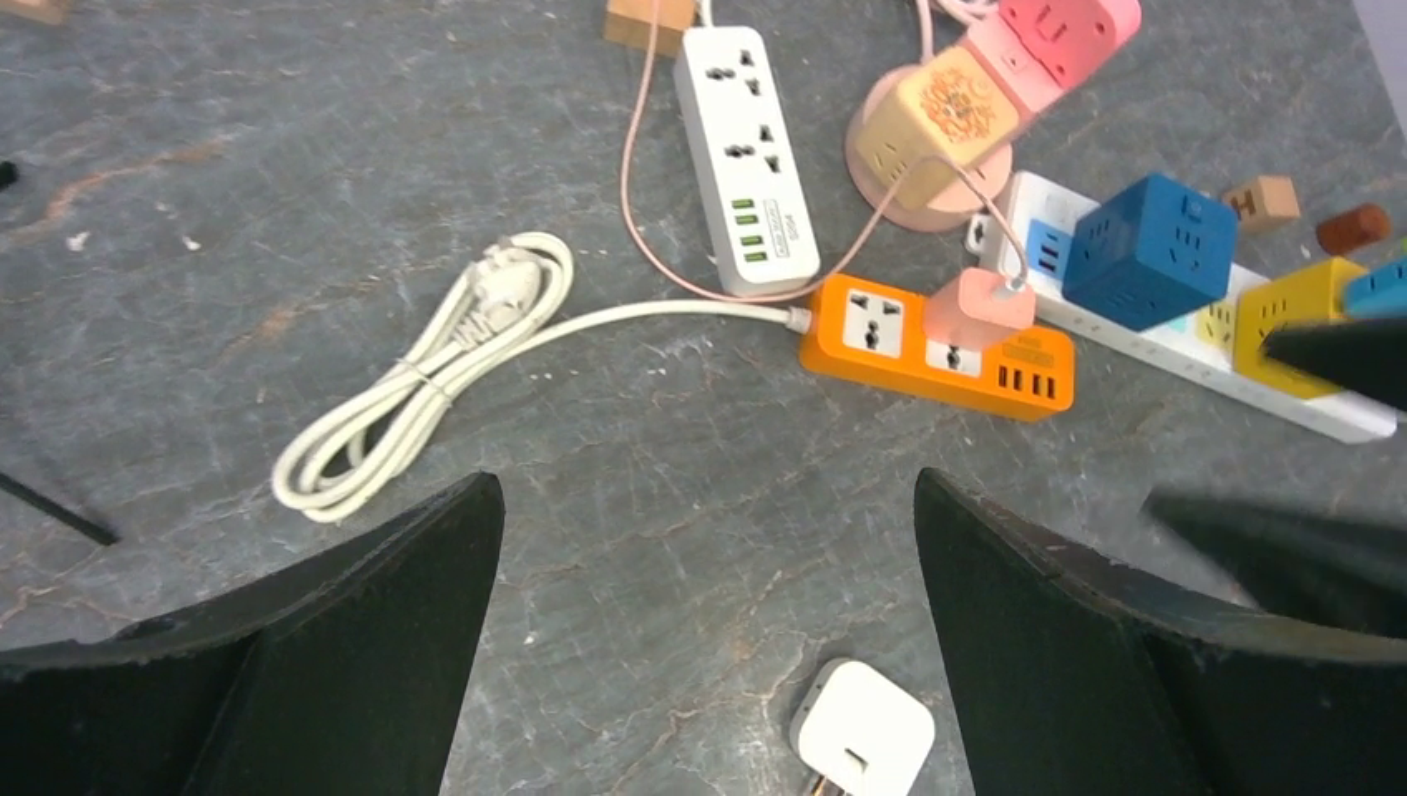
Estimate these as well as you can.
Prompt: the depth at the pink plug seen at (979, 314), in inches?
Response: 14.2

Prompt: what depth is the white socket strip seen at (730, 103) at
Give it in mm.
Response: 404

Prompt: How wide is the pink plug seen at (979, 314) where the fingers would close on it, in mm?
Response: 54

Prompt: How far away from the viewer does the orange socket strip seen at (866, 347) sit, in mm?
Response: 389

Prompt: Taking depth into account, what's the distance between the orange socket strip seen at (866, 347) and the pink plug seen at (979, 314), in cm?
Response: 6.0

